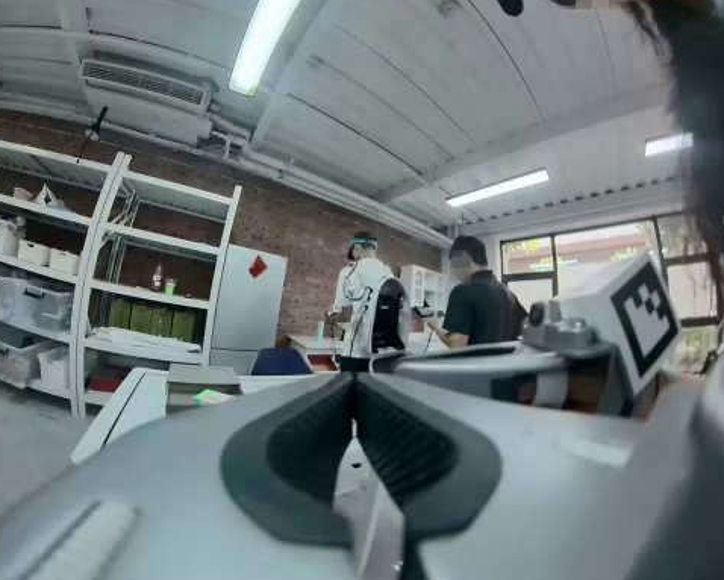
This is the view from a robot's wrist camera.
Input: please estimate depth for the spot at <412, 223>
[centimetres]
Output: 335.1 centimetres.
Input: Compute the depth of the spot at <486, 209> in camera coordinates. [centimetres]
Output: 345.8 centimetres.
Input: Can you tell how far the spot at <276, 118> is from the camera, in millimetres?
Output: 1827 millimetres.
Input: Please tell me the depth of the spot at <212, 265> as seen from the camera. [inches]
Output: 81.0 inches.
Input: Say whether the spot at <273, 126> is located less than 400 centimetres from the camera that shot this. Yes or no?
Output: Yes.
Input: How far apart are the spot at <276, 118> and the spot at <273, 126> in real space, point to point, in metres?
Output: 0.133 metres.
